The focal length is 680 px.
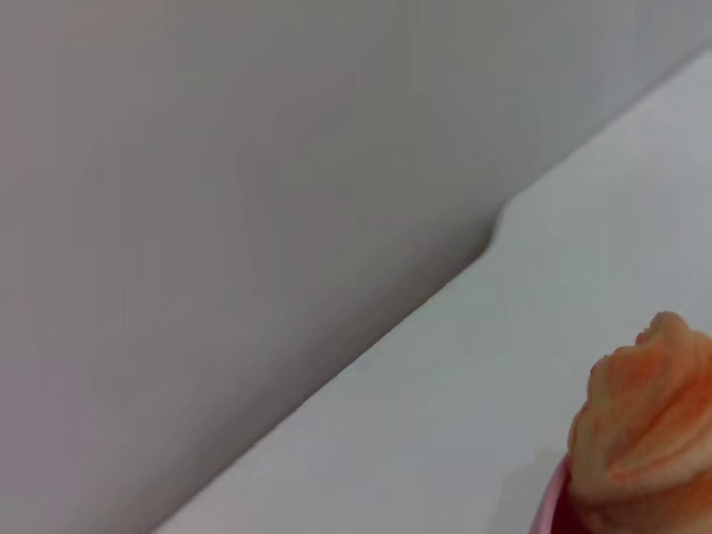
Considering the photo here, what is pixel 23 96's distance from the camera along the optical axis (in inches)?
10.10

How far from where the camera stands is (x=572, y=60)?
46.6 cm

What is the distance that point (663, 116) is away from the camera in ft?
1.721

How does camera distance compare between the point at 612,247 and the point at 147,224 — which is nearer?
the point at 147,224

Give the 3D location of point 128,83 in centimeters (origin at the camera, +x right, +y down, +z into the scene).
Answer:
(-8.9, -7.6, 27.8)

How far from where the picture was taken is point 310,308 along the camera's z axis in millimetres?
407

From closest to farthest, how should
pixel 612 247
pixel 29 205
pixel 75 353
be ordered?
pixel 29 205
pixel 75 353
pixel 612 247

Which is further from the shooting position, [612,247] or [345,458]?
[612,247]

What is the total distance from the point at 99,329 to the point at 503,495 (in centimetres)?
20.8

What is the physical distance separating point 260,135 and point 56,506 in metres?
0.215

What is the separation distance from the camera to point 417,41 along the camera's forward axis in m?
0.366

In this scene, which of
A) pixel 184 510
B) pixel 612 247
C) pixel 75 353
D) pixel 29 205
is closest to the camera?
pixel 29 205

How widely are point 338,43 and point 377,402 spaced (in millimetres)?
196

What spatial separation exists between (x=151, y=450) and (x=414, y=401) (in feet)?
0.483

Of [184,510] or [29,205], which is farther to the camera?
[184,510]

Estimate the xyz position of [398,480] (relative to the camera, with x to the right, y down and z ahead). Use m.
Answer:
(0.026, 0.108, 0.349)

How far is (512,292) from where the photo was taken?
1.397 ft

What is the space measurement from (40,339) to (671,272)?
34.5 cm

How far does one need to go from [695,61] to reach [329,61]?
0.389 meters

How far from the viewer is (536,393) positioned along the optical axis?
1.201 feet

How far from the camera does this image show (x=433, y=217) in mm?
445

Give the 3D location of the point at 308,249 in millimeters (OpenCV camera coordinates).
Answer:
(-23, -11, 384)

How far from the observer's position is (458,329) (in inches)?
16.30
